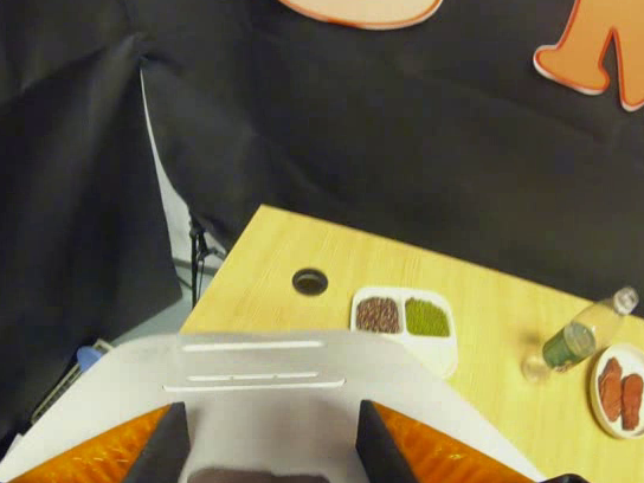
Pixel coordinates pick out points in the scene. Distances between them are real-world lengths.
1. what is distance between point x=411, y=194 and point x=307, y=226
20.1 cm
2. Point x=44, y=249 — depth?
61.4 cm
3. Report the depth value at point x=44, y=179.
55.5 cm
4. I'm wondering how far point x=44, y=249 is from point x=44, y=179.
17.0 cm
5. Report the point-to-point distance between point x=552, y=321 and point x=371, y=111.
52.1 cm
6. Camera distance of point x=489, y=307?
58.7 cm
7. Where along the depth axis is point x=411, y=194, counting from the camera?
67.2 cm
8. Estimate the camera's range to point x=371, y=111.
59.4 cm
